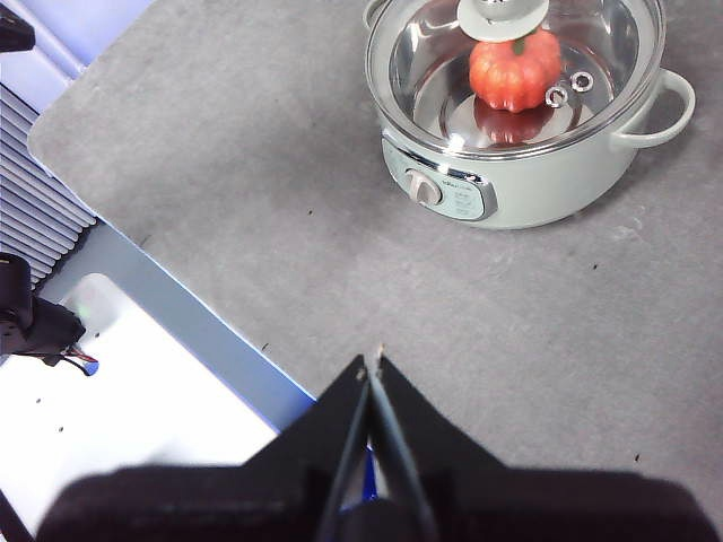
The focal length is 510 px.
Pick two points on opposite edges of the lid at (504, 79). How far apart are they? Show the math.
Physical span ~ 23.0 cm
Opposite edges: (368, 79), (653, 79)
Apparent span = 653 - 368 = 285 px
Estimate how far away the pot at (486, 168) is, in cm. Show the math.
Physical span ~ 23.9 cm
Opposite edges: (380, 114), (691, 114)
Apparent span = 691 - 380 = 311 px
Distance = focal length * physical span / apparent span = 510 * 23.9 / 311 = 39.2 cm
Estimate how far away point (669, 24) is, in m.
0.56
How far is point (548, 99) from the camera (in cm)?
46.8
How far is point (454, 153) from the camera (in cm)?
40.2
